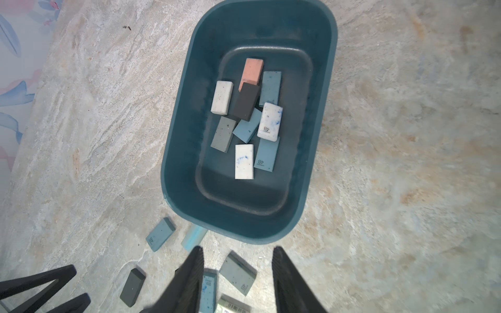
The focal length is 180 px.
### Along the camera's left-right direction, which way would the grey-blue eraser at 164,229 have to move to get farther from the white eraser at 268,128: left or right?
Left.

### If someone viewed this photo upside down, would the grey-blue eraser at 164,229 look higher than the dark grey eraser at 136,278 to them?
No.

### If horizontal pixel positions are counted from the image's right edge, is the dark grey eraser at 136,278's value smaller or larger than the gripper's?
Larger.

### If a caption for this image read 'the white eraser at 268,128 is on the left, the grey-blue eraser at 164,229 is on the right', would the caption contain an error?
Yes.

